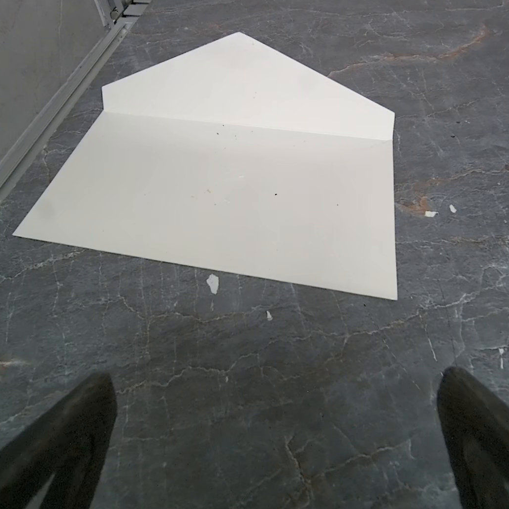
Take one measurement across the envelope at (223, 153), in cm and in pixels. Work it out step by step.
Actual size: about 14.4 cm
Edges: (204, 268), (244, 34)
Size in pixels = sqrt((244 - 204)^2 + (268 - 34)^2) = 237 px
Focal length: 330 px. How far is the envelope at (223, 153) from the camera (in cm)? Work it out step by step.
Depth = focal length * actual size / size in pixels = 330 * 14.4 / 237 = 20.1 cm
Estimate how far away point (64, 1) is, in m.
0.35
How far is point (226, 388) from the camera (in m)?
0.15
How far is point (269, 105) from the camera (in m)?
0.23
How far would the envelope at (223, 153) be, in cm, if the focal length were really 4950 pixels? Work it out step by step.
Depth = focal length * actual size / size in pixels = 4950 * 14.4 / 237 = 300.8 cm
